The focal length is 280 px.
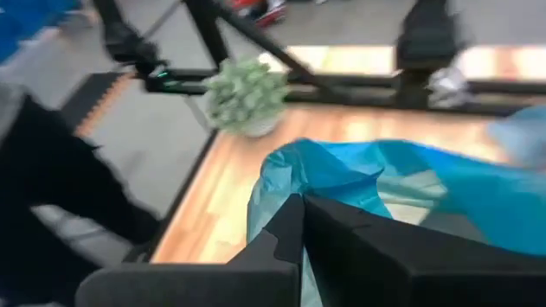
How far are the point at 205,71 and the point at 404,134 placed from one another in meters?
0.489

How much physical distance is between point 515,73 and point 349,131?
1.039ft

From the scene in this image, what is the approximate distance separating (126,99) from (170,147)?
744mm

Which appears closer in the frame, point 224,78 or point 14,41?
point 224,78

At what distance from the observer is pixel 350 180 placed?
0.137 metres

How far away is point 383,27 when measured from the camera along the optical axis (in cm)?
187.5

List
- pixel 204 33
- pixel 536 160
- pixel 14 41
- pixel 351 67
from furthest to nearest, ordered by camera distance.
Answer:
pixel 14 41
pixel 351 67
pixel 204 33
pixel 536 160

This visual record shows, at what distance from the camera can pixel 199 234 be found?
1.539 feet

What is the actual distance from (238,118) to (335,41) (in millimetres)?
1656

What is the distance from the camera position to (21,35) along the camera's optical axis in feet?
9.479

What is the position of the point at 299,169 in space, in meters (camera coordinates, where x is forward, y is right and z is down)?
(0.139, 0.013, 0.008)

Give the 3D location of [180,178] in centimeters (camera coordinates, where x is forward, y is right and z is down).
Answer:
(152.5, -50.5, 13.7)

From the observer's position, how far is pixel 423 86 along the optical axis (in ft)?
1.523

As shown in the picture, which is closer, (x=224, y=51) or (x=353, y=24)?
(x=224, y=51)

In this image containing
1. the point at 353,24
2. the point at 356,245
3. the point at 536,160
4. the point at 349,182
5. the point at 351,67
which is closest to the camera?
the point at 356,245

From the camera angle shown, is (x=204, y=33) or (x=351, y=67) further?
(x=351, y=67)

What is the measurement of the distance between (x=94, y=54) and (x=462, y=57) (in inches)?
120.48

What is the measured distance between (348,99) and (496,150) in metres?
0.250

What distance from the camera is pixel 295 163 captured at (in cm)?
14.1

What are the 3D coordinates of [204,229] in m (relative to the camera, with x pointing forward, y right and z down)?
(0.474, -0.116, 0.129)

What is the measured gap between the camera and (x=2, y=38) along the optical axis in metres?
2.771

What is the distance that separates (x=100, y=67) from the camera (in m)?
2.488

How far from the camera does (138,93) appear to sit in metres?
2.115
